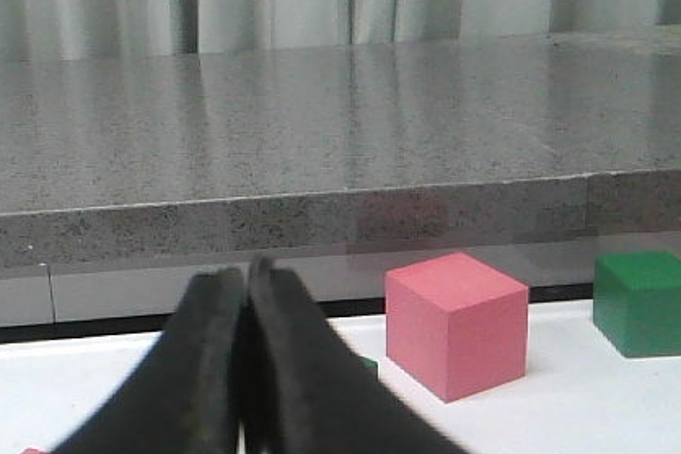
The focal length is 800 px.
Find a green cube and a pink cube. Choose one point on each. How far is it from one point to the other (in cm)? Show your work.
Green cube: at (649, 303), depth ≈ 49.5 cm
Pink cube: at (456, 324), depth ≈ 45.9 cm
Offset across the image ≈ 12.7 cm
Depth offset = 49.5 − 45.9 = 3.6 cm
Total distance = √(offset across the image² + depth offset²) = √(12.7² + 3.6²) = 13.2 cm
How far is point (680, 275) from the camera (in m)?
0.502
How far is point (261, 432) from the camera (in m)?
0.099
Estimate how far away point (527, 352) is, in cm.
48.7
